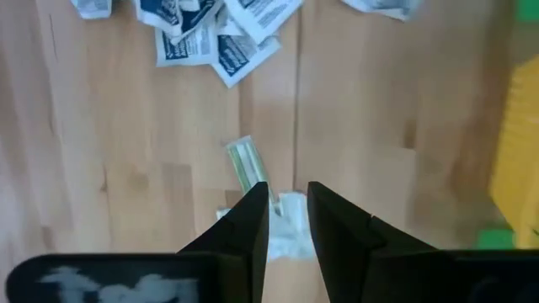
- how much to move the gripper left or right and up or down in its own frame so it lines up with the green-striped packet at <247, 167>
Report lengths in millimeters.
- 27 millimeters left, 35 millimeters down
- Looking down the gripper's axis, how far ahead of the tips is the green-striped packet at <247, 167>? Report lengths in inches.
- 4.2 inches
